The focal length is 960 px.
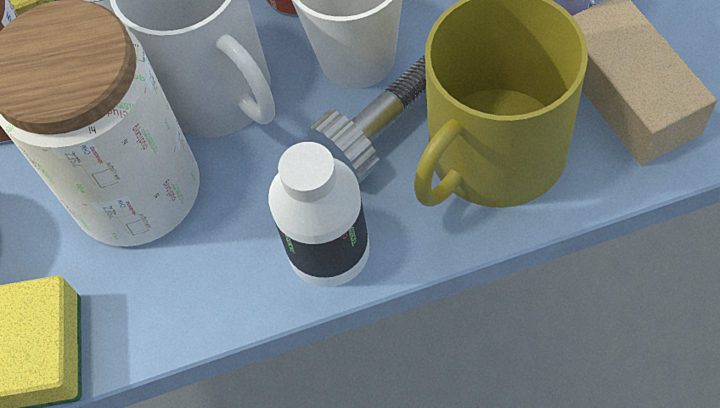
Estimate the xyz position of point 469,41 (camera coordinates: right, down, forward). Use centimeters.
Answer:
(6.8, -10.0, 59.0)

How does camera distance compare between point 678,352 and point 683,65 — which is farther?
point 678,352

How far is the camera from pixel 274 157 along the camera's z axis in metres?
0.638

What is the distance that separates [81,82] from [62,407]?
7.95 inches

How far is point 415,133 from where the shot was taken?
0.638m

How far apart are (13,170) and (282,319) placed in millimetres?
220

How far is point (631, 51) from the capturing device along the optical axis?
60.4 cm

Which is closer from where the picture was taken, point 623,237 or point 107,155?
point 107,155

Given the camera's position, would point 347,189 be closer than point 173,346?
Yes

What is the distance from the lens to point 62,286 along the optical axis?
0.573 m

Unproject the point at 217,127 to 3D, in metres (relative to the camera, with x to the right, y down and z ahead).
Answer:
(-0.095, -0.051, 0.639)

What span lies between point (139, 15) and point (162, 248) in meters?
0.150

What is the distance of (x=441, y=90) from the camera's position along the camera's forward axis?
1.734ft

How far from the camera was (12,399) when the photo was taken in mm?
552

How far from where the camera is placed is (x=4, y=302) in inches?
22.41

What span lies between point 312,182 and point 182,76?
134 millimetres

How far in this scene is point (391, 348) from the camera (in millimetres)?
1414

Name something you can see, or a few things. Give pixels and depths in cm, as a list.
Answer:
- box [640, 82]: 59.3 cm
- jar [95, 121]: 50.1 cm
